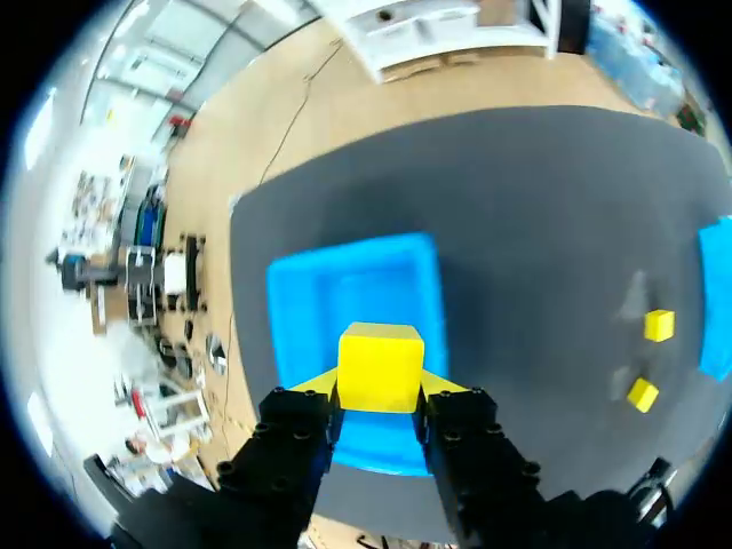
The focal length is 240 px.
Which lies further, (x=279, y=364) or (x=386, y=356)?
(x=279, y=364)

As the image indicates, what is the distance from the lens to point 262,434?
62mm

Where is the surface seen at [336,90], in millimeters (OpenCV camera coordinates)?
(-253, -1182, 1153)

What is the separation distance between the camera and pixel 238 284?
362mm

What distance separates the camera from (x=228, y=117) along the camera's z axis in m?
1.608

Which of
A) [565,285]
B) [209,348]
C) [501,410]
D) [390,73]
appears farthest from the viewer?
[209,348]

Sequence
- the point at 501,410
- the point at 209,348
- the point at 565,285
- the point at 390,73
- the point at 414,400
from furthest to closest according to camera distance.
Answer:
the point at 209,348 > the point at 390,73 > the point at 501,410 > the point at 565,285 > the point at 414,400

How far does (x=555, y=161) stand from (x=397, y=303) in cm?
24.8

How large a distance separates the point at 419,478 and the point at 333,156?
45.7 centimetres

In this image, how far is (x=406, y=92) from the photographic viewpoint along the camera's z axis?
3.286ft

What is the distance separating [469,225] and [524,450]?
278mm

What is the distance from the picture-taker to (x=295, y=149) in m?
1.249

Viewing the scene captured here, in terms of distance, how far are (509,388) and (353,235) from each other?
249 millimetres

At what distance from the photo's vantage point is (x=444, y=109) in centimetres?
93.8

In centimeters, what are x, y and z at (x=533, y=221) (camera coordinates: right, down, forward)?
(16.2, -6.0, 20.7)

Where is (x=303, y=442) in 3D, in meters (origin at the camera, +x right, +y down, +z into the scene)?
(-0.024, 0.052, 0.062)

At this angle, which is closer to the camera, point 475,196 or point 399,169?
point 475,196

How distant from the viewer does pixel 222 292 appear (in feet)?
4.923

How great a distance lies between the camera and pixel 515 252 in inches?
8.45

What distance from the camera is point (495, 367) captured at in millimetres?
219

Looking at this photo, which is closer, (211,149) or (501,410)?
(501,410)

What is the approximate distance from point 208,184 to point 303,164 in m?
2.028

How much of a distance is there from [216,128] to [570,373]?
2.878 meters
